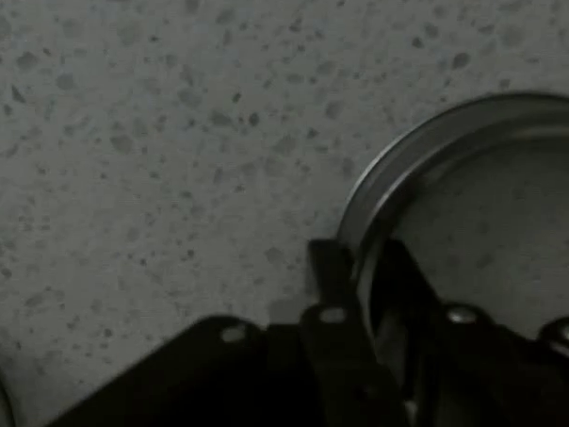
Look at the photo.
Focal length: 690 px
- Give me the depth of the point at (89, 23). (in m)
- about 0.147 meters
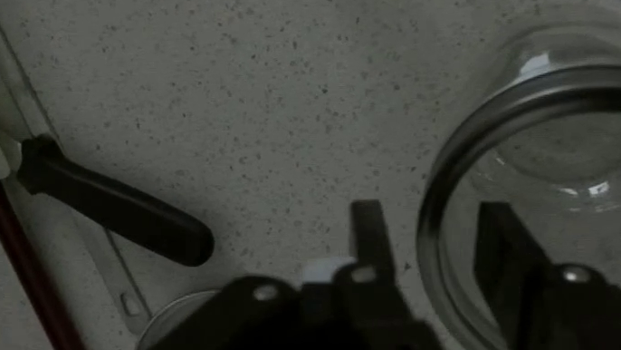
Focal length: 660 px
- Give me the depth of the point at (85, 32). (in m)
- about 0.379 meters
